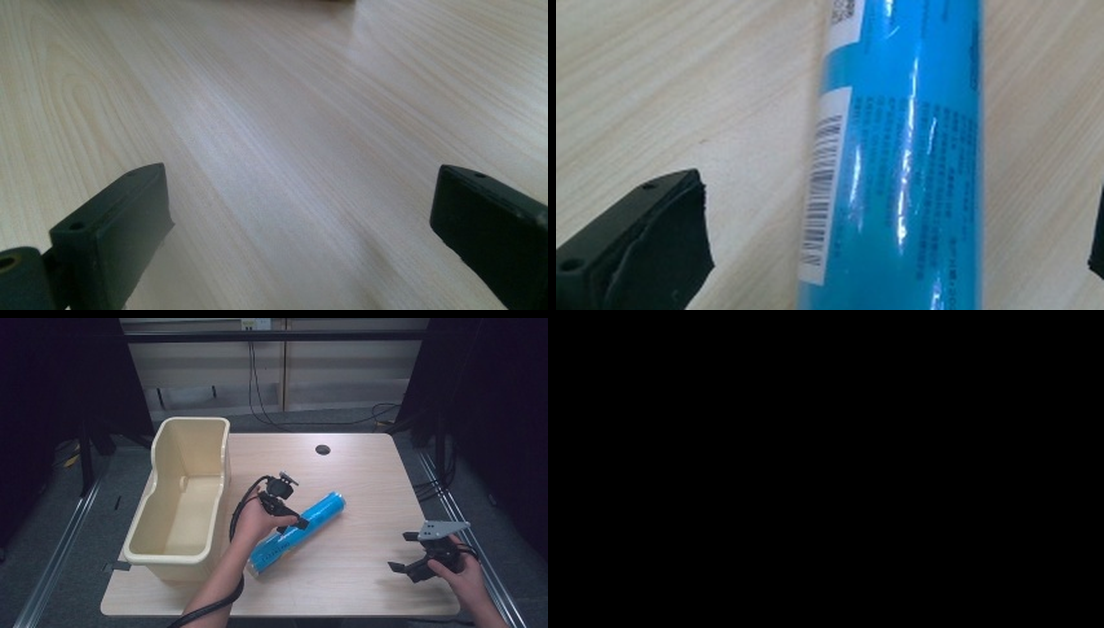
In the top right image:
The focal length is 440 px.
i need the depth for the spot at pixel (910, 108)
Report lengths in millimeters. around 132 millimeters
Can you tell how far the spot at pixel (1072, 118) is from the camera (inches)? around 8.1 inches
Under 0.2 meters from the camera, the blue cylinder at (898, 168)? yes
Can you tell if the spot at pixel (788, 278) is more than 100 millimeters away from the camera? yes
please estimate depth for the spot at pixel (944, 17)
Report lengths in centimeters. around 14.1 centimeters
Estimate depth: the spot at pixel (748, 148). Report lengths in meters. around 0.175 meters
